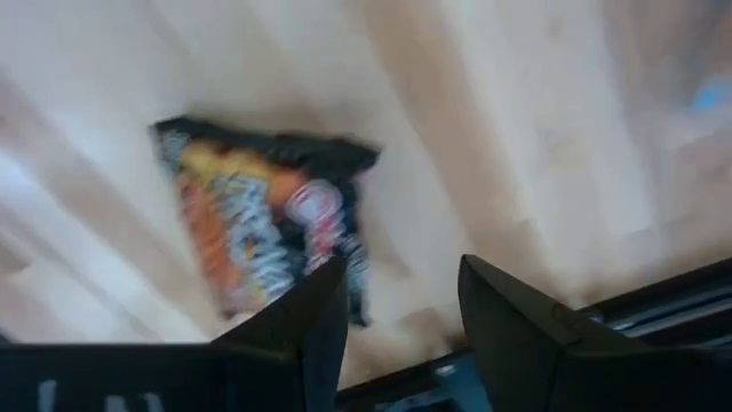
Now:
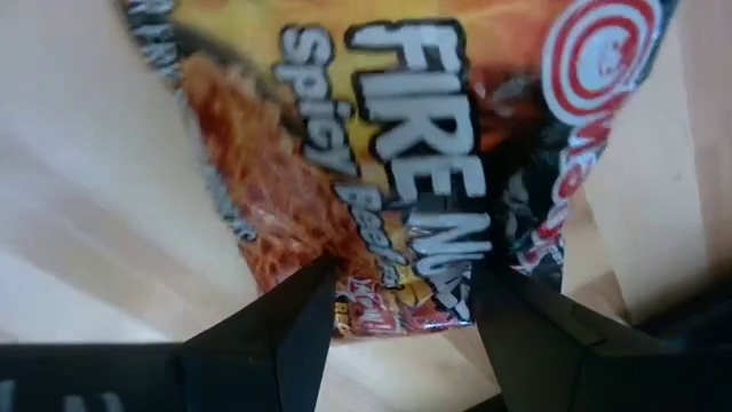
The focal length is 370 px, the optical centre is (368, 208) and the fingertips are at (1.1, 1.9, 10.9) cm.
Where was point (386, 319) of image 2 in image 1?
[253, 305]
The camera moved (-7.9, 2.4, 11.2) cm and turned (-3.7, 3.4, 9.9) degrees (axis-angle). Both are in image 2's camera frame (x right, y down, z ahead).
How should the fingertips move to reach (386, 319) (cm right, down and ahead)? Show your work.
Match in image 1: (253, 305)
Lens distortion: small
With the camera's turn undone = (253, 305) rotated by (3.7, -3.4, -9.9) degrees = (247, 302)
Disparity in x = 247 − 386 = -139 px
Pixels from centre = 247 − 368 = -121 px
Depth = (focal length × move right − pixels from centre × move ahead) / disparity = (370 × (-7.9) − (-121) × 11.2) / (-139) = (-2923 − (-1355.2)) / (-139) = -1567.8 / (-139) = 11.3 cm
Right of the camera = (x − centre x) × depth / focal length = (386 − 368) × 11.3 / 370 = 0.5 cm
Down from the camera = (y − centre y) × depth / focal length = (319 − 208) × 11.3 / 370 = 3.4 cm
Offset = (right, down, depth) − fingertips = (0.5, 3.4, 11.3) − (1.1, 1.9, 10.9) = (-0.6, 1.5, 0.4) cm
Between the fingers? maybe
